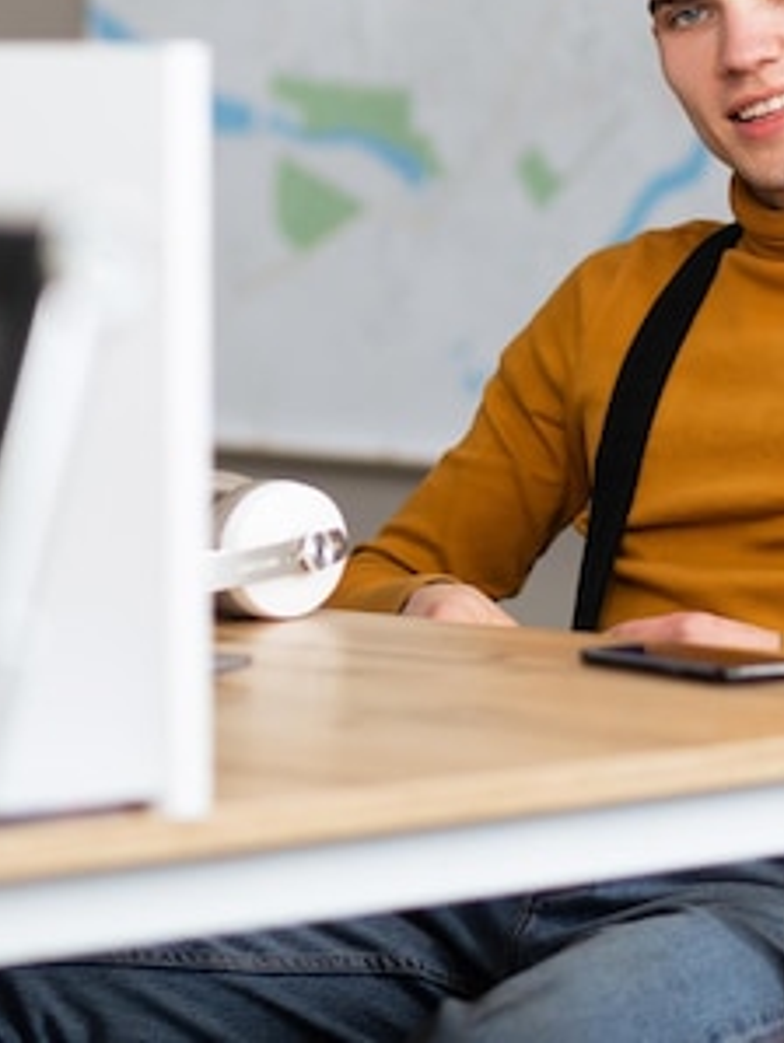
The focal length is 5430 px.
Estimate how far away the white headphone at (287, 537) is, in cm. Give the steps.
Edges: (279, 479), (279, 621)
Physical span across the view ≈ 7.5 cm
Span in pixels = 621 - 479 = 142 px
Depth = focal length × physical span / span in pixels = 5430 × 7.5 / 142 = 286.8 cm
